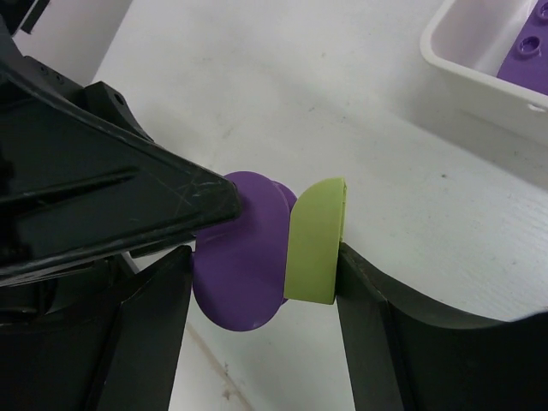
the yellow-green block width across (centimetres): 2
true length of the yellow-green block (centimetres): 4
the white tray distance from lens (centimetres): 18
